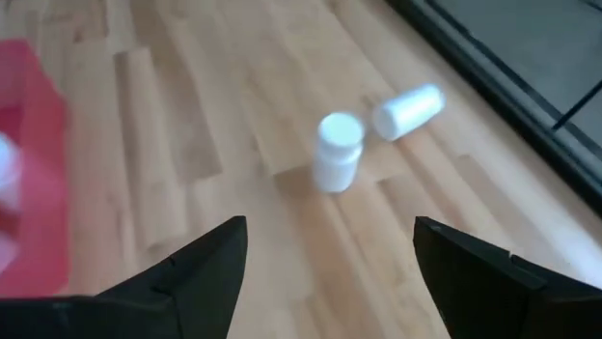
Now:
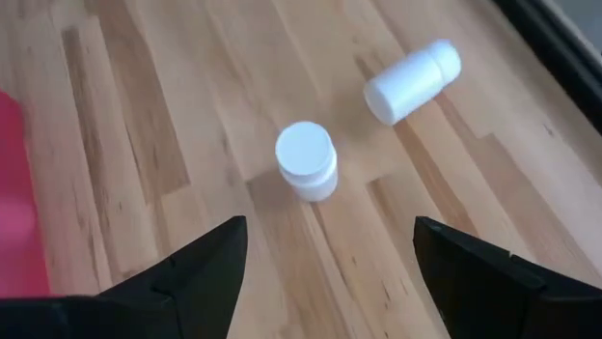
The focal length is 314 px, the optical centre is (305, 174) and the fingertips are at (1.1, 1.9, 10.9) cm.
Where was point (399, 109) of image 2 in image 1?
[400, 127]
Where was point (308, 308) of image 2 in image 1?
[330, 280]
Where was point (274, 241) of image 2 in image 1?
[298, 224]
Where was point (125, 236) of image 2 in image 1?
[155, 213]
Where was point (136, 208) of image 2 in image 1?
[168, 189]
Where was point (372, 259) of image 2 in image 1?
[385, 240]
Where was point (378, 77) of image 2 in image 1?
[385, 102]
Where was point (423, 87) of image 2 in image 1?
[417, 114]
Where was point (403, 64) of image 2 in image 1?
[403, 95]
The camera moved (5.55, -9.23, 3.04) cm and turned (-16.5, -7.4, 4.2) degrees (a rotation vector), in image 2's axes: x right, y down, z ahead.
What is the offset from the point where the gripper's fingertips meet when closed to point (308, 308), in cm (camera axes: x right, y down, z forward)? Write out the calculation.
Match in image 1: (330, 280)
Lens distortion: small
With the camera's turn undone = (330, 280) rotated by (16.5, 7.4, -4.2) degrees = (374, 183)
Shift in y = 183 − 308 = -125 px
Pixels from centre = 183 − 174 = 9 px
Depth = (focal length × move down − pixels from centre × move ahead) / shift = (314 × (-9.23) − 9 × 3.04) / (-125) = (-2898.22 − 27.36) / (-125) = -2925.58 / (-125) = 23.4 cm
Right of the camera = (x − centre x) × depth / focal length = (308 − 305) × 23.4 / 314 = 0.2 cm
Down from the camera = (y − centre y) × depth / focal length = (308 − 174) × 23.4 / 314 = 10.0 cm
Offset = (right, down, depth) − fingertips = (0.2, 10.0, 23.4) − (1.1, 1.9, 10.9) = (-0.9, 8.1, 12.5) cm
Between the fingers? no
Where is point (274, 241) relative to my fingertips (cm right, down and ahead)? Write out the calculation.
Match in image 1: (298, 224)
Lens distortion: small
With the camera's turn undone = (298, 224) rotated by (16.5, 7.4, -4.2) degrees = (339, 132)
Shift in y = 132 − 241 = -109 px
Pixels from centre = 132 − 174 = -42 px
Depth = (focal length × move down − pixels from centre × move ahead) / shift = (314 × (-9.23) − (-42) × 3.04) / (-109) = (-2898.22 − (-127.68)) / (-109) = -2770.54 / (-109) = 25.4 cm
Right of the camera = (x − centre x) × depth / focal length = (274 − 305) × 25.4 / 314 = -2.5 cm
Down from the camera = (y − centre y) × depth / focal length = (241 − 174) × 25.4 / 314 = 5.4 cm
Offset = (right, down, depth) − fingertips = (-2.5, 5.4, 25.4) − (1.1, 1.9, 10.9) = (-3.6, 3.5, 14.5) cm
Between the fingers? no
